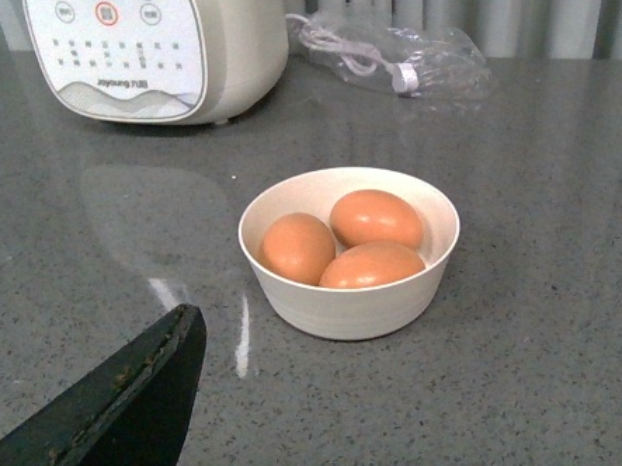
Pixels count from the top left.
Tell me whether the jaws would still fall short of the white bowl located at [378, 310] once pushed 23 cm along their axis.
no
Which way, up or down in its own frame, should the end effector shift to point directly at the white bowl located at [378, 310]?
down
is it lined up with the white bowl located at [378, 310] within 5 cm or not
no
